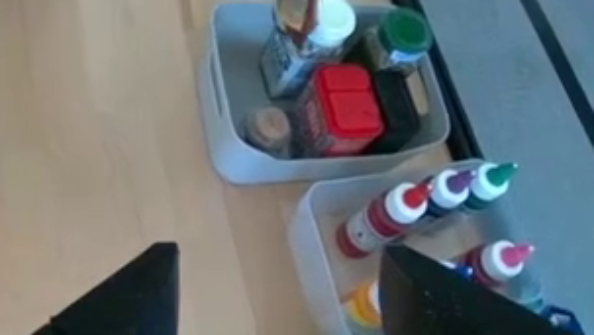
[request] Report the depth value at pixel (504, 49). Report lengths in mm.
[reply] It's roughly 2005 millimetres from the lens.
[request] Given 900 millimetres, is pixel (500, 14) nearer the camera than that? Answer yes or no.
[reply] no
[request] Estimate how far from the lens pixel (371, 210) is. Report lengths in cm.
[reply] Looks like 50.6 centimetres.
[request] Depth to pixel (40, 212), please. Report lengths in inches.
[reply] Depth: 18.6 inches.
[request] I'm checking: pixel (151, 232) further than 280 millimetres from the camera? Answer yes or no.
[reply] yes
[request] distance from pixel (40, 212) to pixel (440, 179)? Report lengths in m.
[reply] My estimate is 0.309 metres.
